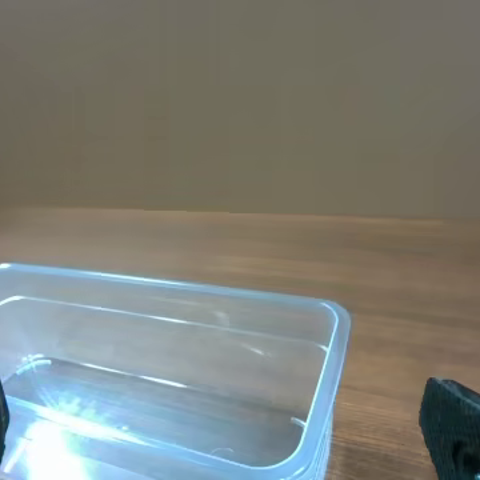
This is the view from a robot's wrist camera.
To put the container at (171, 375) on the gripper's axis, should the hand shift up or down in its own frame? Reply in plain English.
Move down.
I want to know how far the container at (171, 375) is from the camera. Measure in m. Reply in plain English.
Roughly 0.367 m from the viewpoint.
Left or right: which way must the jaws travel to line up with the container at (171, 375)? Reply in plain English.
From what I can see, left.
